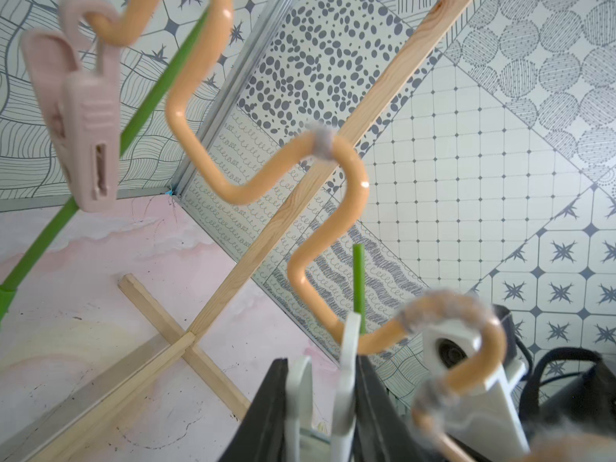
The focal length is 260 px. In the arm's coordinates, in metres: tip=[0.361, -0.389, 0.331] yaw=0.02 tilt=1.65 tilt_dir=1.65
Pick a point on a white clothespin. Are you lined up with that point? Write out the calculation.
White clothespin: pixel (348, 344)
Going straight down, the gripper lands at: (319, 372)
Error right in the picture ≈ -0.001 m
Error up in the picture ≈ -0.004 m
Picture right, in the arm's axes = (cos(yaw), sin(yaw)) = (cos(0.02), sin(0.02)) = (1.000, 0.020)
Picture up, in the arm's axes = (-sin(yaw), cos(yaw)) = (-0.020, 1.000)
Move = error right × picture right + error up × picture up = -0.001 × (1.000, 0.020) + (-0.004) × (-0.020, 1.000) = (-0.001, -0.004) m
New position = tip + move = (0.361, -0.389) + (-0.001, -0.004) = (0.360, -0.393) m
Length of the move = √((-0.001)² + (-0.004)²) = 0.004 m
Lined up (within 0.02 m)? 0.004 < 0.02, so yes
